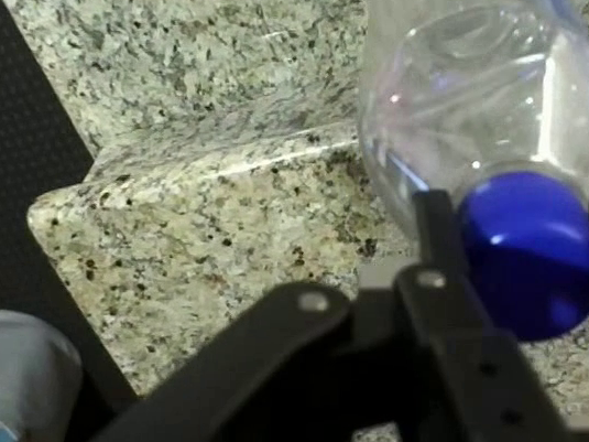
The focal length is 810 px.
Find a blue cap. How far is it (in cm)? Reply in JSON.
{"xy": [532, 268], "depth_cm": 15.5}
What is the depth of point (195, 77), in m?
0.627
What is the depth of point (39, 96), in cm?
159.2
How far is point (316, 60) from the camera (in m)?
0.616
